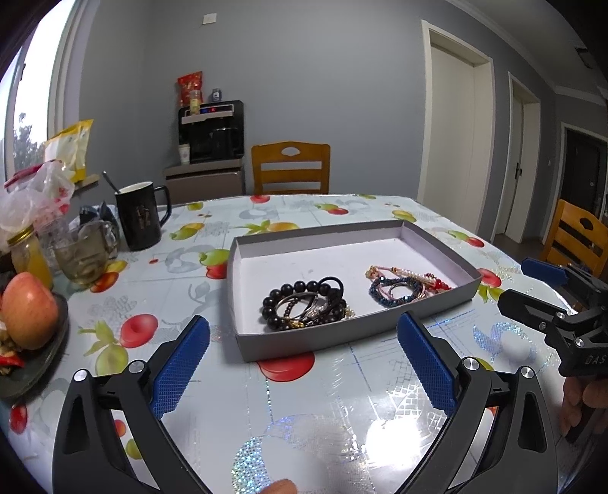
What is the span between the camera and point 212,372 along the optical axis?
0.173 metres

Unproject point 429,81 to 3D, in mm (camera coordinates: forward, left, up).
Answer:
(1225, -941, 1276)

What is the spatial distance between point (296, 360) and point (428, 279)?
0.637 ft

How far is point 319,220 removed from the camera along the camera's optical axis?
494 mm

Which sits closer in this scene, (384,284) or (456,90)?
(384,284)

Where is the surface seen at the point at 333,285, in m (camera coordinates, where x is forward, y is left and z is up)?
(0.287, -0.035, -0.043)

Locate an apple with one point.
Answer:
(27,310)

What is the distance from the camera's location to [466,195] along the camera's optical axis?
1.911 metres

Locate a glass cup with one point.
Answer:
[86, 252]

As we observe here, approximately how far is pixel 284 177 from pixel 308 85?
64.3 cm

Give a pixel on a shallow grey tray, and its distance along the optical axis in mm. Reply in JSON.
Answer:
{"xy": [342, 330], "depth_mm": 191}

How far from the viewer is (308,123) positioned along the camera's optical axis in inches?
51.16

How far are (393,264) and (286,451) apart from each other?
0.929 feet

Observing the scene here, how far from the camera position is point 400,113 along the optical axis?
1339 millimetres

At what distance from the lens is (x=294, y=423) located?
0.449 feet

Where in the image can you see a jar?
(28, 250)

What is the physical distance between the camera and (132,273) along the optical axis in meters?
0.299

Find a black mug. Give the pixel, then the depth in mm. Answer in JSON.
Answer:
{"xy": [140, 214], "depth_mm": 344}

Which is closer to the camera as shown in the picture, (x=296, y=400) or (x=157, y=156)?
(x=296, y=400)

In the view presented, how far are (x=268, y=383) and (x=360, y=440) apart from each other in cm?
8.6

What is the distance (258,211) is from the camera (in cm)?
54.4

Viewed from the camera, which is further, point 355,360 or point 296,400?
point 355,360
